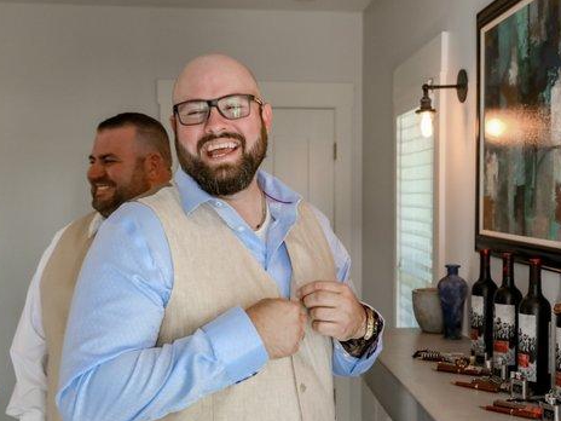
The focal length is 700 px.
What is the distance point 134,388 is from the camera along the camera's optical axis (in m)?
1.11

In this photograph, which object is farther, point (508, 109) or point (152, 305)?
point (508, 109)

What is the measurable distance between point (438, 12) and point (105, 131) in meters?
1.36

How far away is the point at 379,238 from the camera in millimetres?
3800

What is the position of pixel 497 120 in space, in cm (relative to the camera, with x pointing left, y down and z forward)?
(-65, -27, 207)

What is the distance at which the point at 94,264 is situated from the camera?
1.23 m

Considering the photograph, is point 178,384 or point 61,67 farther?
point 61,67

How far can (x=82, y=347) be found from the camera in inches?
45.0

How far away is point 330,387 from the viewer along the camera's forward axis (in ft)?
4.78

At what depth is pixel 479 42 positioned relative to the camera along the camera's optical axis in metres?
2.22

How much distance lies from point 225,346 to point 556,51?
1131mm

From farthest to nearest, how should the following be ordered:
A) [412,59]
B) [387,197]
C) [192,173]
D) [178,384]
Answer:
1. [387,197]
2. [412,59]
3. [192,173]
4. [178,384]

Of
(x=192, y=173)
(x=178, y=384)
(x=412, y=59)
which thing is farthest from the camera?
(x=412, y=59)

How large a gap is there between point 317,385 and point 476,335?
29.6 inches

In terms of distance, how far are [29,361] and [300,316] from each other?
1208mm

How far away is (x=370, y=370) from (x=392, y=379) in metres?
0.30

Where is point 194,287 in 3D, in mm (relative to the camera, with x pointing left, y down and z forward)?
(154, 137, 1258)

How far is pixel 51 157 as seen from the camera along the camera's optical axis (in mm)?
4060

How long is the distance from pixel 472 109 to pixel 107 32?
2498mm

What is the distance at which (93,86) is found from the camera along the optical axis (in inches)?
161

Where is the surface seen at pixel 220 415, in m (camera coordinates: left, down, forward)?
(0.11, 0.37, 1.27)

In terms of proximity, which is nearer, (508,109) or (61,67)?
(508,109)

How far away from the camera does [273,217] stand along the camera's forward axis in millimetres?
1473
